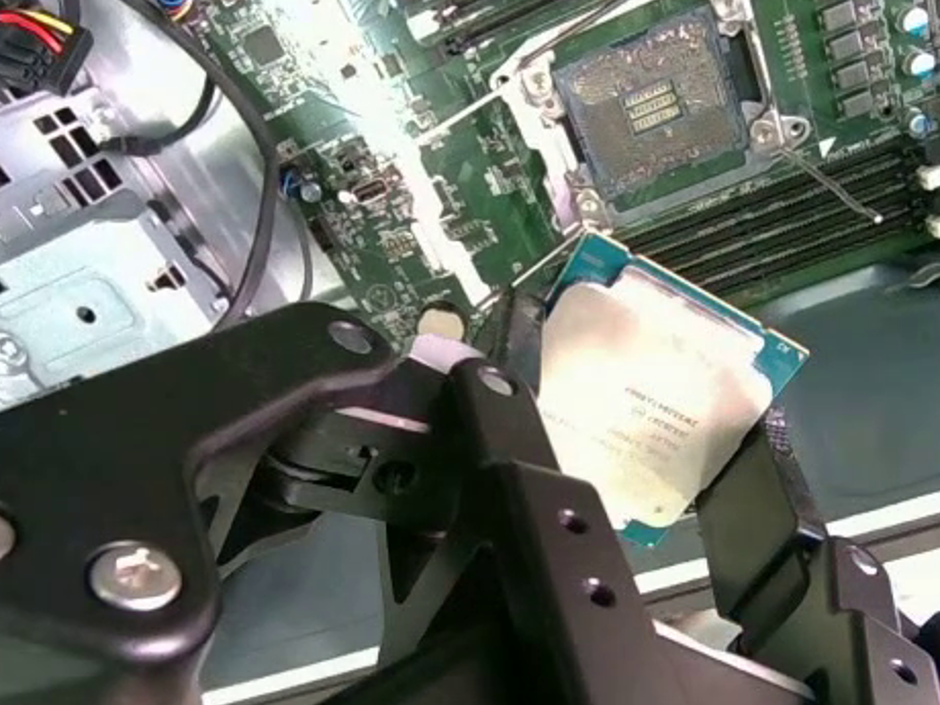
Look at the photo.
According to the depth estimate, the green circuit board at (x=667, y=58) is 11.2 inches from the camera.
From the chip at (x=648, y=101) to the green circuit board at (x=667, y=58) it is 0.6 inches.
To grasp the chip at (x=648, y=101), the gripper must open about 2.3 inches.
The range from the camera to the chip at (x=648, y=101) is 11.5 inches.
